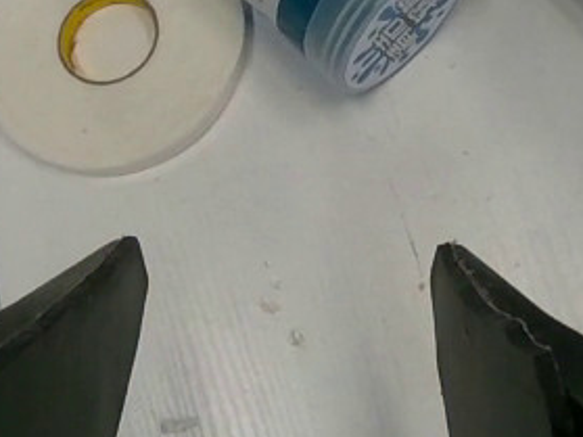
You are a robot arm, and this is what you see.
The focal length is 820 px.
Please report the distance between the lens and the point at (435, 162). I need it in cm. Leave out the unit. 30.3
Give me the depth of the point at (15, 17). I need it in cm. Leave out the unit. 33.6
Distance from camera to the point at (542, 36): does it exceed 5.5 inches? Yes.
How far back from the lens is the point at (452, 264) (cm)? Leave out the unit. 13.7
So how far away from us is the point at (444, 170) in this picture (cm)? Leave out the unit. 30.2
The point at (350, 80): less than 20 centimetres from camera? No.
